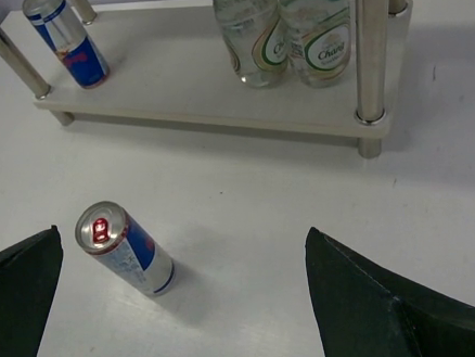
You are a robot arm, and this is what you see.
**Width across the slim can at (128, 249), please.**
It's about 5 cm across.

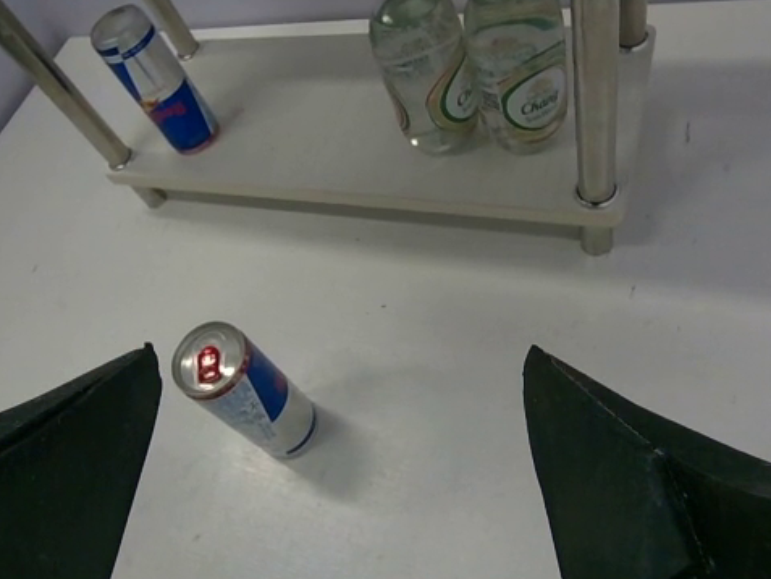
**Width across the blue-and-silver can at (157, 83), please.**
It's about 5 cm across.

